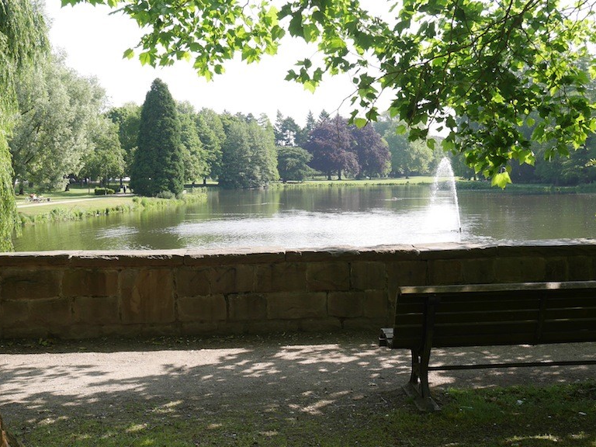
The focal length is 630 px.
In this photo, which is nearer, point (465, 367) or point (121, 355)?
point (465, 367)

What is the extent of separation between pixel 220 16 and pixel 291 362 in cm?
460

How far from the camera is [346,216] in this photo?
119 feet

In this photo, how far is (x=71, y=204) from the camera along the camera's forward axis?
119 ft

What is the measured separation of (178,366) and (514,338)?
7.98ft

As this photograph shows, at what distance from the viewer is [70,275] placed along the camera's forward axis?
5456mm

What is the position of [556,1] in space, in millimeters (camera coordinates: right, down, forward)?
(2816, -2419, 6709)

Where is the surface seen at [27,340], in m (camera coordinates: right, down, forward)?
(-2.34, 1.01, 5.52)

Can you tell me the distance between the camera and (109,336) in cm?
553

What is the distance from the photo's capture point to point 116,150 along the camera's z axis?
5108cm

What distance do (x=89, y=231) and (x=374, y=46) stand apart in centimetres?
2512

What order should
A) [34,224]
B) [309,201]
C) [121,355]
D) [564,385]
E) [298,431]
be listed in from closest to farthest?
1. [298,431]
2. [564,385]
3. [121,355]
4. [34,224]
5. [309,201]

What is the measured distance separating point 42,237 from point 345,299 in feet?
77.8

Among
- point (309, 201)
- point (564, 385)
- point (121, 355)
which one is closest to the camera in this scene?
point (564, 385)

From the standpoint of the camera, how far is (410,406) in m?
3.51

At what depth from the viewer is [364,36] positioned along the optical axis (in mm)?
5643

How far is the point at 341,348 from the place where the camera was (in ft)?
16.8

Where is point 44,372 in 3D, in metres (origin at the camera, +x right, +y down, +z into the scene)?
(-1.82, 1.08, 4.59)

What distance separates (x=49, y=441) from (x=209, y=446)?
2.68 ft

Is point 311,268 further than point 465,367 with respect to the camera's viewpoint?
Yes

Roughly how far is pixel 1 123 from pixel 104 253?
8902 millimetres

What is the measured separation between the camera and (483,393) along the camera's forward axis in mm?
3669

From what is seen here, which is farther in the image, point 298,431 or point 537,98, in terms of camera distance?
point 537,98
